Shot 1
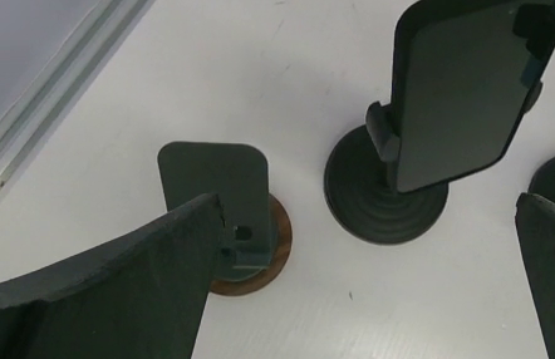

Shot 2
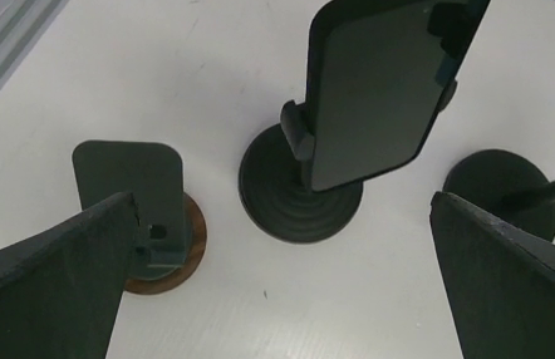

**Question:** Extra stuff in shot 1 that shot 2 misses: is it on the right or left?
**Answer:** left

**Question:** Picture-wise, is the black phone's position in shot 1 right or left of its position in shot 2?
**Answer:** right

